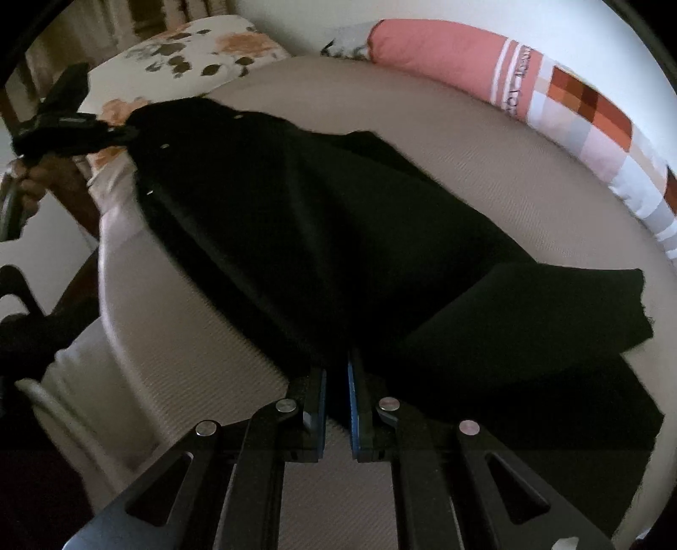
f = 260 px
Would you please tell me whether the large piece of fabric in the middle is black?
Yes, the large piece of fabric in the middle is black.
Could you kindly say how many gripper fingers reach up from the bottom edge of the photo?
There are two gripper fingers reaching up from the bottom edge.
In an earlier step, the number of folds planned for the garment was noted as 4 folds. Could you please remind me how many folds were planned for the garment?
The plan was for 4 folds.
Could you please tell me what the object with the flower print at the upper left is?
It looks like a pillow or cushion.
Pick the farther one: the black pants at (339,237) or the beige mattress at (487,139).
beige mattress
